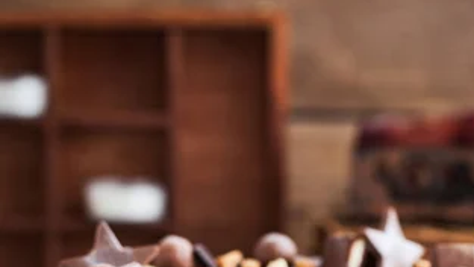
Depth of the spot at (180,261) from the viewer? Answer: ~967 millimetres
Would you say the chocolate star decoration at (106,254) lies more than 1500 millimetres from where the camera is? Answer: No
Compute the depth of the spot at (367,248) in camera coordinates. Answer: ~997 millimetres
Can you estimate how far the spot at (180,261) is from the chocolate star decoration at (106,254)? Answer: ~38 millimetres
